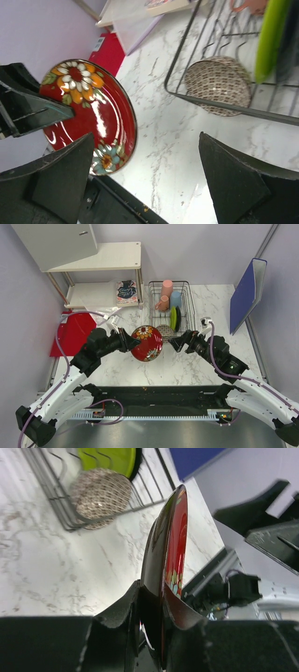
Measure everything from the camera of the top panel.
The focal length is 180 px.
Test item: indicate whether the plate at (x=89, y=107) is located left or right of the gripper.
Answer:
left
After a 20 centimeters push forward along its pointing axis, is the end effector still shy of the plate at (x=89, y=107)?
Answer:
Nope.
